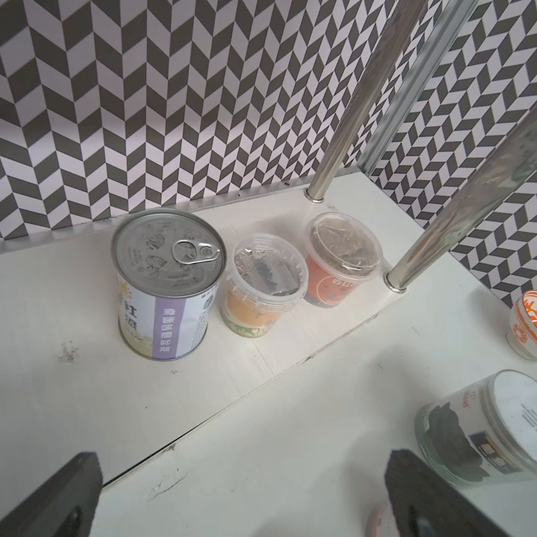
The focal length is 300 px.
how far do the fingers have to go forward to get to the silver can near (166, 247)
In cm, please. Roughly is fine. 13 cm
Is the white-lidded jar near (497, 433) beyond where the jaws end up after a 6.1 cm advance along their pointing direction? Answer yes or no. yes
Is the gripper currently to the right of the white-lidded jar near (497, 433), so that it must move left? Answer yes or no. no
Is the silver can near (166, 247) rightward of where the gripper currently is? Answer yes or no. no
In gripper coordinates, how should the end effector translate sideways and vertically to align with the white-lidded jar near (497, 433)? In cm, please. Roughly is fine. 23 cm right; 13 cm down
